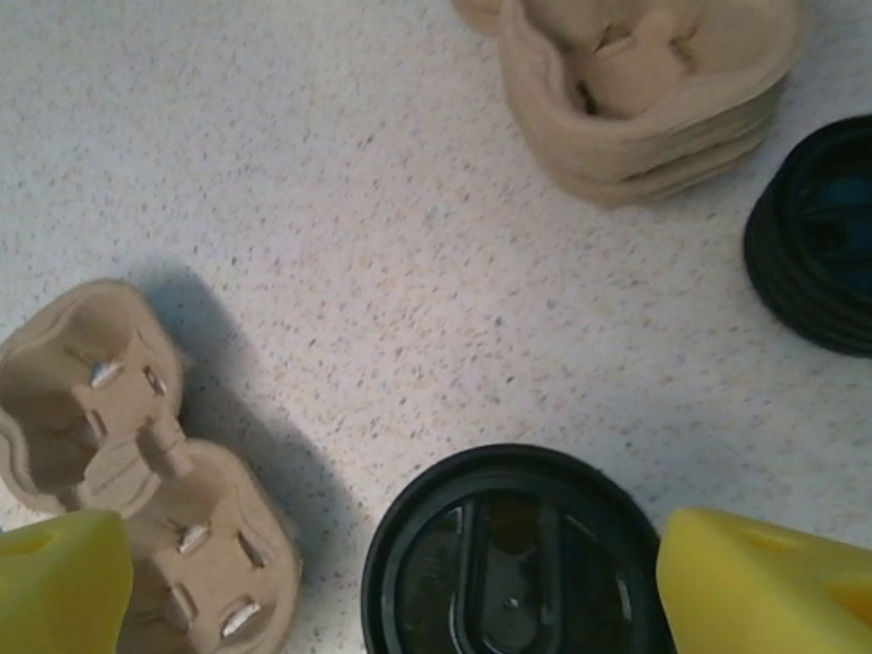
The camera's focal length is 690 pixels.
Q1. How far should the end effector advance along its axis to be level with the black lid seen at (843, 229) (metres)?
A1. 0.185 m.

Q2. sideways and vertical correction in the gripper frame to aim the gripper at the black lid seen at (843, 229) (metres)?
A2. Right 0.181 m; down 0.025 m.

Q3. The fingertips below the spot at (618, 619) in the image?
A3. No.

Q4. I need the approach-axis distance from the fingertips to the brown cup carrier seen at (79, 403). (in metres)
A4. 0.243 m.

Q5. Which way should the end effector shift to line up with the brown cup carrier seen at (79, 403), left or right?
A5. Left.

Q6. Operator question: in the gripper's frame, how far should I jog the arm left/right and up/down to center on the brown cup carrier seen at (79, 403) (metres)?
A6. Left 0.172 m; down 0.153 m.

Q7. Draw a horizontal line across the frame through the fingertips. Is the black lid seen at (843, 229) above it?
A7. Yes.

